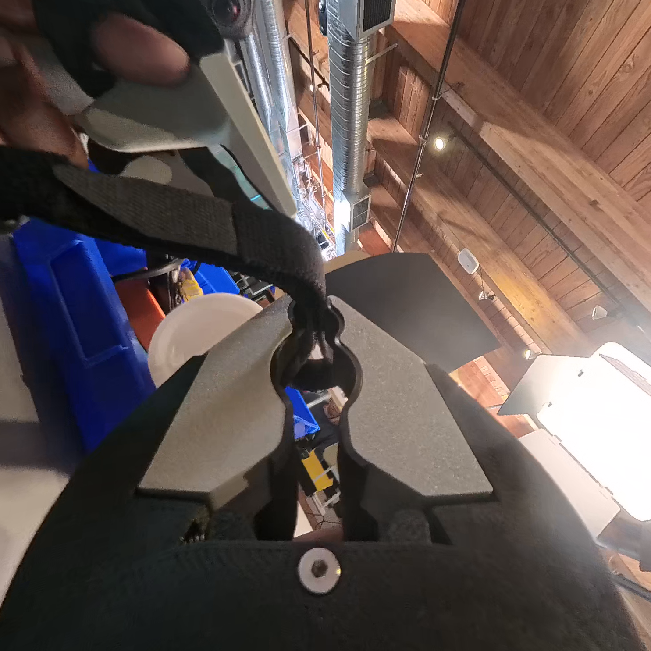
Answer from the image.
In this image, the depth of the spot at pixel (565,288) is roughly 130.6 inches.
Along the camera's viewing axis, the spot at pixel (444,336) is 27.6 inches out.
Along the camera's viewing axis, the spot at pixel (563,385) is 22.5 inches out.
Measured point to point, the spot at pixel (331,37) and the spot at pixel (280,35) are 89.2 inches apart.
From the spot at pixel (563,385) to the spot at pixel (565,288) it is 131.4 inches.
